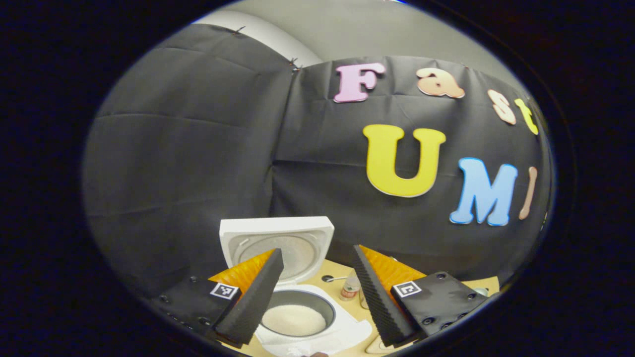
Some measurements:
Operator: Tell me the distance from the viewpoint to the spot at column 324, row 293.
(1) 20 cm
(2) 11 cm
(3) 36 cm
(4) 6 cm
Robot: (3)
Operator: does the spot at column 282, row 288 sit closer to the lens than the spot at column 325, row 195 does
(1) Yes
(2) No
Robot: (1)
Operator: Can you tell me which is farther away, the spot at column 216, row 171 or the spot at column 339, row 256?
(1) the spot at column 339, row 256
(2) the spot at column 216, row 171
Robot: (1)
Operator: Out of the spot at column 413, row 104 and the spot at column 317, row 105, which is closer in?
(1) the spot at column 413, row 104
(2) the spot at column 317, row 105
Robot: (1)
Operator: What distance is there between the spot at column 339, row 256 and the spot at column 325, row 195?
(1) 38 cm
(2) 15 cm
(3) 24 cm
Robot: (1)
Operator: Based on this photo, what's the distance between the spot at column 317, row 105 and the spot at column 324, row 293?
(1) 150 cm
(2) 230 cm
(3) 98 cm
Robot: (3)
